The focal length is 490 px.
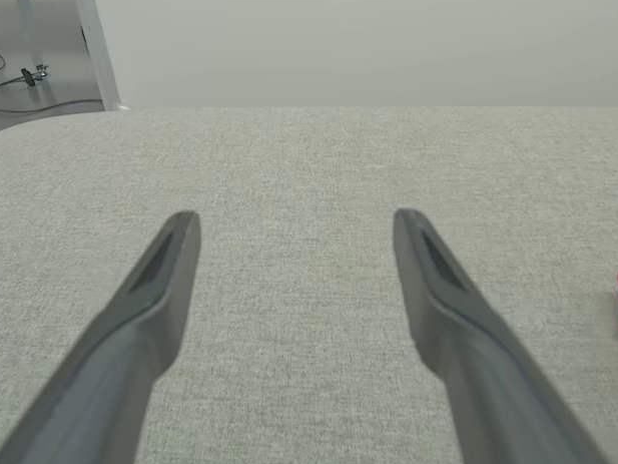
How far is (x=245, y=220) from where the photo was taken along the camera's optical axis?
0.979ft

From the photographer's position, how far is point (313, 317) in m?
0.242

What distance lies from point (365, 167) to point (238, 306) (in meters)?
0.144

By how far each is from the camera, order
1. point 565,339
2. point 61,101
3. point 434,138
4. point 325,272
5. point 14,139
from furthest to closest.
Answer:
point 61,101
point 14,139
point 434,138
point 325,272
point 565,339

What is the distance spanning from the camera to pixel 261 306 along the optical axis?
0.814 feet

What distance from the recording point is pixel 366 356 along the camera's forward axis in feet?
0.740

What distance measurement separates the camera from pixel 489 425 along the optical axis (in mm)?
71

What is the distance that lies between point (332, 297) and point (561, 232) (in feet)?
0.455

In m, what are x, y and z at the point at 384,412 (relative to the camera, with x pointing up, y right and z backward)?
(-0.073, 0.031, -0.207)

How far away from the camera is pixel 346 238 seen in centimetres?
28.4

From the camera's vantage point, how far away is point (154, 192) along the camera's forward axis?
1.067 ft

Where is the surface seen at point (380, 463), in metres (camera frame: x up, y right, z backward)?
(-0.088, 0.027, -0.194)

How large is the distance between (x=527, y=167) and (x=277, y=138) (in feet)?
0.591

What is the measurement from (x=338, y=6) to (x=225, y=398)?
0.529m

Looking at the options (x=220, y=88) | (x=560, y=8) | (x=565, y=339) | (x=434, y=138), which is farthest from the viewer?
(x=220, y=88)

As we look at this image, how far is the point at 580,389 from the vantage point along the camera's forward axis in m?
0.213

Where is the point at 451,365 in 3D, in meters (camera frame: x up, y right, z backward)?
(-0.021, 0.023, -0.082)

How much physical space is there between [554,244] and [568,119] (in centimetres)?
18.4

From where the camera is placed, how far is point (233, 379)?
0.719ft

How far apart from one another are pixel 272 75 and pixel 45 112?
3.107 ft

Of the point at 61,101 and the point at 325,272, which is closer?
the point at 325,272

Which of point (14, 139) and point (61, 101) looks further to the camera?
point (61, 101)

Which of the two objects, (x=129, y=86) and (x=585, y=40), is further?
(x=129, y=86)
